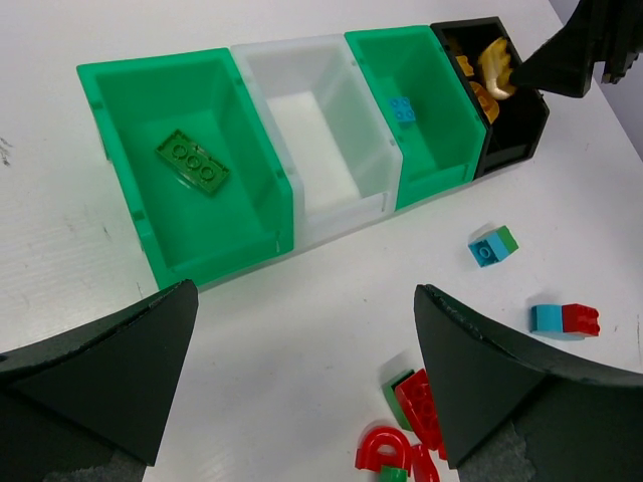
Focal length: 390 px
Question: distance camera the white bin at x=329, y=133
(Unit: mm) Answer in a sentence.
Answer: The z-distance from the camera to the white bin at x=329, y=133 is 444 mm.

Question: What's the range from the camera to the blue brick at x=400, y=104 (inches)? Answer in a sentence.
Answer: The camera is separated from the blue brick at x=400, y=104 by 18 in.

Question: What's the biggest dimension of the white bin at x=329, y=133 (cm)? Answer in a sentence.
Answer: The object referred to as the white bin at x=329, y=133 is roughly 19 cm long.

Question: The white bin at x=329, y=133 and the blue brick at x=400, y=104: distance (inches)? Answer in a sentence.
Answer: The 3D distance between the white bin at x=329, y=133 and the blue brick at x=400, y=104 comes to 4 in.

